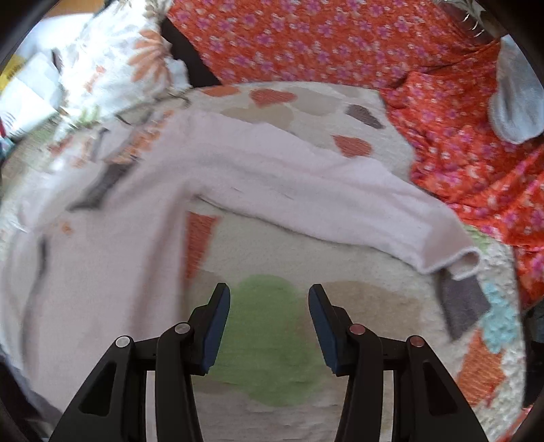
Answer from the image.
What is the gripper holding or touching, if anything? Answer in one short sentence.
The gripper doesn't appear to be holding anything.
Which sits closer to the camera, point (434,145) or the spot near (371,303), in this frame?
spot near (371,303)
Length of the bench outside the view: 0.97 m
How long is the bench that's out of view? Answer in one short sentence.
The bench is 0.97 m long.
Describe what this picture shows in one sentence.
A black gripper with its jaws apart is in front of a crumpled pale pinkish-grey garment with a dark cuff, lying on colourful patterned fabric.
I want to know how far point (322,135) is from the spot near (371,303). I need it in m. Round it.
0.22
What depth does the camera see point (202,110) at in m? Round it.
0.29
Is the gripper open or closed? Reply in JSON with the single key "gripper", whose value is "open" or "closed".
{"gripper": "open"}
